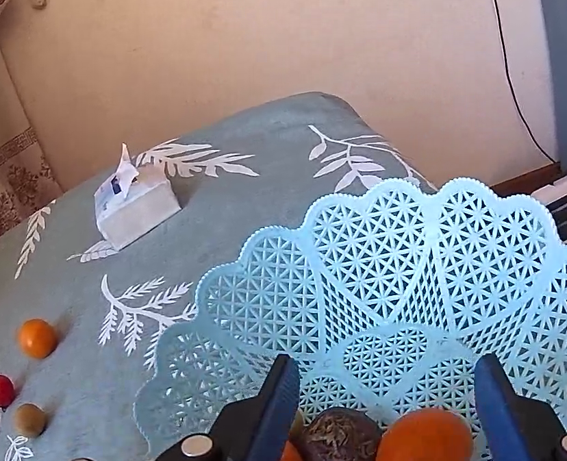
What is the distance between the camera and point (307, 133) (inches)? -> Roughly 20.6 in from the viewpoint.
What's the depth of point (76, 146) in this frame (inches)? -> I'd estimate 47.5 in.
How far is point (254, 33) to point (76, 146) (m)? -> Estimated: 0.639 m.
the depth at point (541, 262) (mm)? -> 158 mm from the camera.
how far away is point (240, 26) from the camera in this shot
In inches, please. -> The camera is 44.1 in from point (240, 26).
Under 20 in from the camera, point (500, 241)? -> yes
